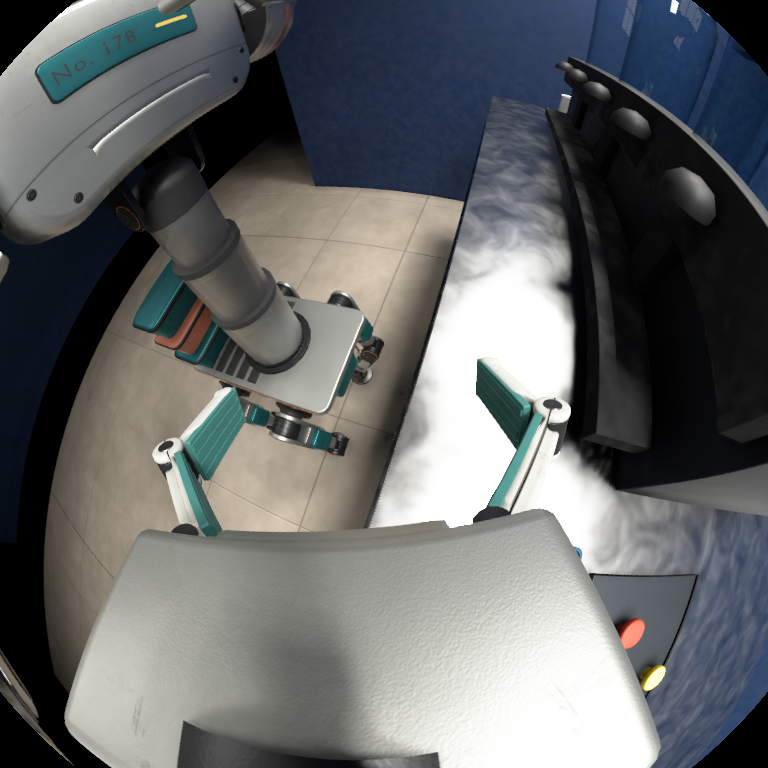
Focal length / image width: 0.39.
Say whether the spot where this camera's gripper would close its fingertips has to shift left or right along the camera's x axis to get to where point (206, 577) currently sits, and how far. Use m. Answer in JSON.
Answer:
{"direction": "left", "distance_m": 0.016}

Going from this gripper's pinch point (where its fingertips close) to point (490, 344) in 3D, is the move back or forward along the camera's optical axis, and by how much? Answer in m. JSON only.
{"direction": "forward", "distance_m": 0.166}

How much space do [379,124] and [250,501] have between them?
2.183 meters

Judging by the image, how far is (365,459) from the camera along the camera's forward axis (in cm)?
118.7

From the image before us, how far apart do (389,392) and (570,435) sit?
3.310ft

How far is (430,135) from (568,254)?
1575mm

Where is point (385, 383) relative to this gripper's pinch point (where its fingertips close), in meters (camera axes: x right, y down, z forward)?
(0.024, -0.006, 1.125)

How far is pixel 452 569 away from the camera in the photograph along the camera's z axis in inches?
1.63

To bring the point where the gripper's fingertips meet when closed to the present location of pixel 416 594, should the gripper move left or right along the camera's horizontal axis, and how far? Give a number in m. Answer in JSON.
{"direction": "right", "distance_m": 0.022}

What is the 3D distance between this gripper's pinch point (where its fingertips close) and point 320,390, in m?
0.554

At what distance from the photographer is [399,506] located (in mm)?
283

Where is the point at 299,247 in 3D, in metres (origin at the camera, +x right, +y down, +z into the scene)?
(-0.527, -0.851, 1.665)

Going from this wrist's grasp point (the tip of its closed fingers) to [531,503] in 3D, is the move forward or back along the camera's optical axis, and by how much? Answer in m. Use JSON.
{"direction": "back", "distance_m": 0.094}

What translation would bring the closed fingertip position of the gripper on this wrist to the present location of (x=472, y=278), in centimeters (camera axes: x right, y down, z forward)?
(13.8, -14.7, 20.3)

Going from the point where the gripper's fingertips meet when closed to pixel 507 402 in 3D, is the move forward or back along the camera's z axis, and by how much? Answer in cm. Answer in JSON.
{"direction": "back", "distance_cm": 4.1}

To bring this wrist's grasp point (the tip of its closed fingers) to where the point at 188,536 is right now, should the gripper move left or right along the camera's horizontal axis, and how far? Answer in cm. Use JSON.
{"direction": "left", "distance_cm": 2.6}

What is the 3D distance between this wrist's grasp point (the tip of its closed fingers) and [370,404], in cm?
110.1

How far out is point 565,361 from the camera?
1.053 ft

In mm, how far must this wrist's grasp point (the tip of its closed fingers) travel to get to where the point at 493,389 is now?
78

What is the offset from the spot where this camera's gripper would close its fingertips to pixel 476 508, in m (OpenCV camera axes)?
(0.112, 0.123, 0.103)
